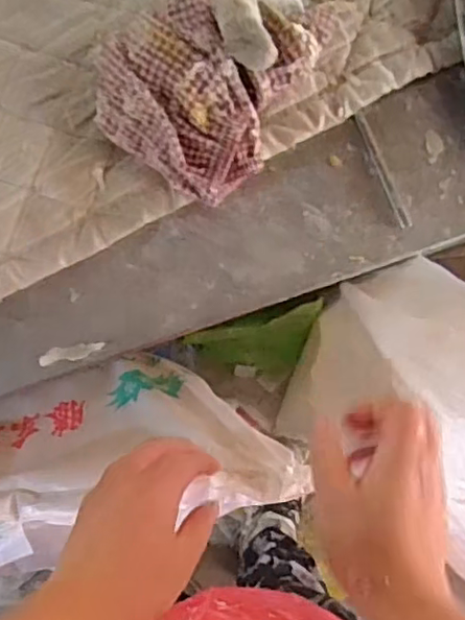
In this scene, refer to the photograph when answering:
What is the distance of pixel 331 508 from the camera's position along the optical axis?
1.169ft

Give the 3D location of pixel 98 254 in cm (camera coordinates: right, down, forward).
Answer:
(-9.0, -3.7, 42.9)

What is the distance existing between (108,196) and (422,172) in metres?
0.211

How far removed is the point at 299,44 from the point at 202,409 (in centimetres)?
33.4

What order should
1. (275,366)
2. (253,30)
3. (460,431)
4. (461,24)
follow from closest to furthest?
(253,30)
(461,24)
(460,431)
(275,366)

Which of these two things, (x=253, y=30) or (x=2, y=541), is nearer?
(x=253, y=30)

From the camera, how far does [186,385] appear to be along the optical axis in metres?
0.662

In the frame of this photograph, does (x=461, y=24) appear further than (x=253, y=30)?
Yes

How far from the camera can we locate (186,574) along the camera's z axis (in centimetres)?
36.9

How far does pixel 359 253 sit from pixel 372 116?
93 millimetres

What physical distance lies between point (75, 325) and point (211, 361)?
810mm

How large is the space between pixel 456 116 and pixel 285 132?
0.115 meters

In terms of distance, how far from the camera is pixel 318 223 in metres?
0.437

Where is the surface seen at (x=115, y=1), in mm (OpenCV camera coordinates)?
(-79, -208, 438)

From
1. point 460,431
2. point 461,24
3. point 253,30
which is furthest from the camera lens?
point 460,431

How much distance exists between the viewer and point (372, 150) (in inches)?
17.24

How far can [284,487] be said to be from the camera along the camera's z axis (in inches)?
17.70

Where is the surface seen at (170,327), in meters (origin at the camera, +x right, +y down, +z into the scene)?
(-0.041, 0.012, 0.426)

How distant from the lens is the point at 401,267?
3.297 ft

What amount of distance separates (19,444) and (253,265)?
0.367m

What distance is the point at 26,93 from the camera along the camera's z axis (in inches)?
16.83

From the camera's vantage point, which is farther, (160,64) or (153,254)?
(153,254)

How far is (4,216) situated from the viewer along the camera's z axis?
1.396 feet
